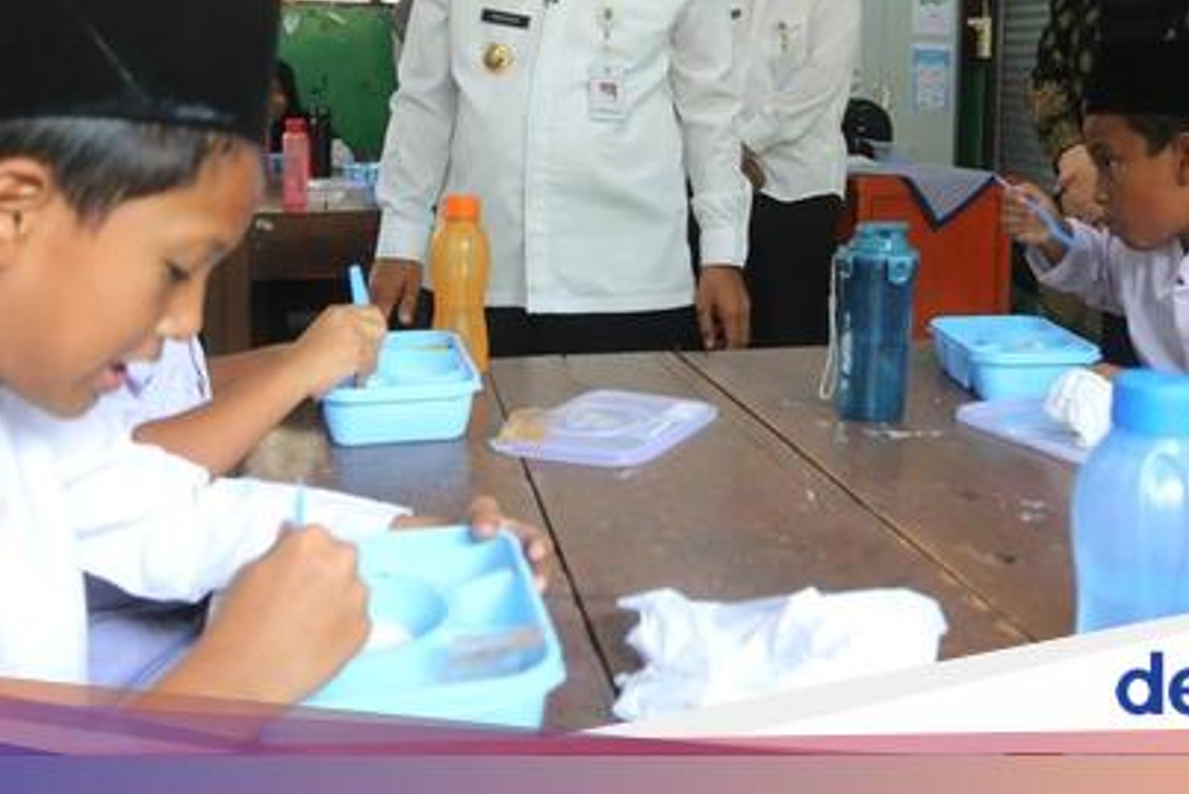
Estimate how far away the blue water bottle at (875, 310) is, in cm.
151.2
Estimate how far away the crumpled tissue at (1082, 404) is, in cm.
139.3
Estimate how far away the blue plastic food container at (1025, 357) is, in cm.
165.4
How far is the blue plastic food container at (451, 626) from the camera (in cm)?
79.9
